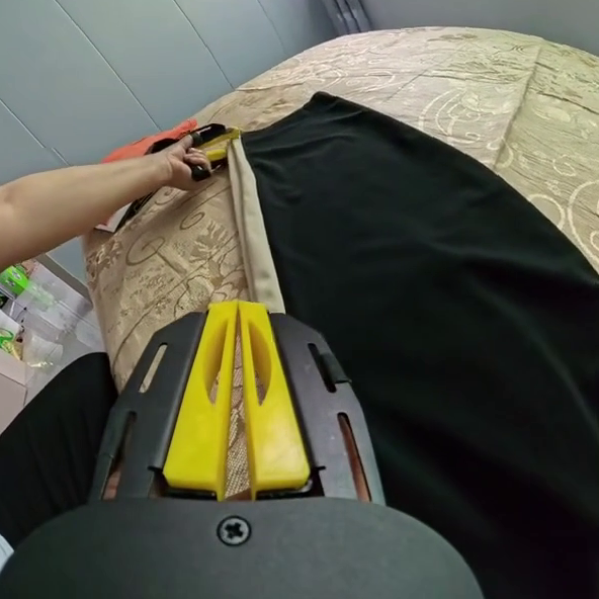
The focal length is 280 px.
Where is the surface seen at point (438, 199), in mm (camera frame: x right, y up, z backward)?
(195, 137, -362)

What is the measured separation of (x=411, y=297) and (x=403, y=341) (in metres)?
0.047

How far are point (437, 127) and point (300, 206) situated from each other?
35.4 cm

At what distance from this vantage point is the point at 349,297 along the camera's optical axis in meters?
0.312

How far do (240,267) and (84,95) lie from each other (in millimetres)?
2262

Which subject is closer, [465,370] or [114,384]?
[465,370]

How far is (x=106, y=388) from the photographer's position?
0.403 meters

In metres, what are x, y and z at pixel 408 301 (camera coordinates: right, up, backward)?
(0.112, 0.000, -0.283)

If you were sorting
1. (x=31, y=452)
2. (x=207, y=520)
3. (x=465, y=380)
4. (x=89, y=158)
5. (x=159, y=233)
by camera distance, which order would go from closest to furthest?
(x=207, y=520) → (x=465, y=380) → (x=31, y=452) → (x=159, y=233) → (x=89, y=158)

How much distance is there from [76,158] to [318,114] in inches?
78.74

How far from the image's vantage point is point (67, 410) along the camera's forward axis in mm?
355

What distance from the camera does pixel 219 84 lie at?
1931mm

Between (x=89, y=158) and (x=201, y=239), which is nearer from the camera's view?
(x=201, y=239)

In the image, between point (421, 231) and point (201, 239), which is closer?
point (421, 231)

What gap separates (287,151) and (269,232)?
280 mm

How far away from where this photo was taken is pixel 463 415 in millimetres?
211

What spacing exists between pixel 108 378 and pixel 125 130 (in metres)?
2.164

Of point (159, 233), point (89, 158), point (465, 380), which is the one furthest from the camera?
point (89, 158)

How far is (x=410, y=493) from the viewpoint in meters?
0.183

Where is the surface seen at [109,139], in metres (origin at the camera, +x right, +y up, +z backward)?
(-1.375, 1.274, -1.648)

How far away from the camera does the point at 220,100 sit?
1.276m

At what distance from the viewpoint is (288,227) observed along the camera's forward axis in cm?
43.0

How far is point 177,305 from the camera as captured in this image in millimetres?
421
